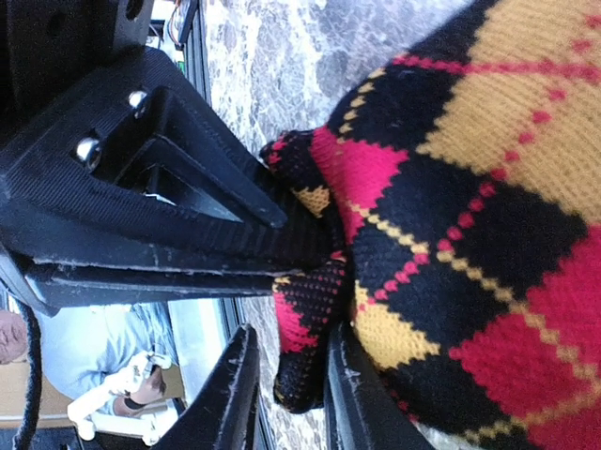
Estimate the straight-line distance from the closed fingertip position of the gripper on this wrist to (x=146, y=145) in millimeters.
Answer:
69

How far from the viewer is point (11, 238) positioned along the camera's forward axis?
0.045 meters

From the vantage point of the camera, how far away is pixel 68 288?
6.3 centimetres

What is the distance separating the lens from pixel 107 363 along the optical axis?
2.887 feet

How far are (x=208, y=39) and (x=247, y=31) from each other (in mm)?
100

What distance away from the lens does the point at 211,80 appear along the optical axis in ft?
0.727

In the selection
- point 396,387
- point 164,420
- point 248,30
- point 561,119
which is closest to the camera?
point 561,119

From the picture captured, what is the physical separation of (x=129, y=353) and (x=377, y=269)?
1.075 meters

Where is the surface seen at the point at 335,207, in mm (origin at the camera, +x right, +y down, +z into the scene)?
(11, -5, 80)

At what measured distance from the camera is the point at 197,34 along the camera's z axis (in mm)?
270

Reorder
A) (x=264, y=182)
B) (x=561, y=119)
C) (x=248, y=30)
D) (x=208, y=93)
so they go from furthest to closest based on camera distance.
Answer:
(x=208, y=93) > (x=248, y=30) > (x=264, y=182) > (x=561, y=119)

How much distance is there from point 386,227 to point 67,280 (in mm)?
71

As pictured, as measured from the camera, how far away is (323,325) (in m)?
0.074

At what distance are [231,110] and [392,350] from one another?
165mm

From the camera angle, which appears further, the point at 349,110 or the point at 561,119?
the point at 349,110

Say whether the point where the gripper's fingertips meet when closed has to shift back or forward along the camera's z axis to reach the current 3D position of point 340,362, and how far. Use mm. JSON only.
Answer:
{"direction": "back", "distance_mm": 19}

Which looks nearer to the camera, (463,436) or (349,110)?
(463,436)

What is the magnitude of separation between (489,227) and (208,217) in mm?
54

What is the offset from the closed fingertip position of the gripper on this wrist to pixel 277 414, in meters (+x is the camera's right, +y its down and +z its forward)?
(-0.009, 0.075, 0.076)

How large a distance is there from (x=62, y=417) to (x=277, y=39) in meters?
2.593

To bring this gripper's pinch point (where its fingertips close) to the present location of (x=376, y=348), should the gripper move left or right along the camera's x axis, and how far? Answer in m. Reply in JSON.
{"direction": "right", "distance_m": 0.018}

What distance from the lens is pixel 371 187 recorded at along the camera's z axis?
66mm

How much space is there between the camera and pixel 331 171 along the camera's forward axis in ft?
0.252

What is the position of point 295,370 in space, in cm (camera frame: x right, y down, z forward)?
(0.1, 3.7, 7.6)

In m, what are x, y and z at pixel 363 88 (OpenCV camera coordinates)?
(0.016, -0.031, 0.066)

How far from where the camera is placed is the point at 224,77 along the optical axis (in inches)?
7.52
